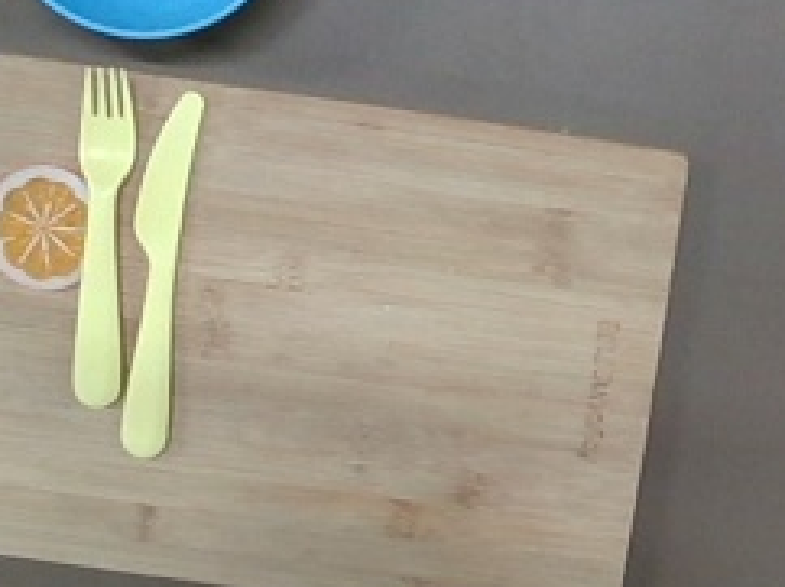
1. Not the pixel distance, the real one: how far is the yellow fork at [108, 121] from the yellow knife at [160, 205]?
4.5 cm
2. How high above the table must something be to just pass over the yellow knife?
1.9 cm
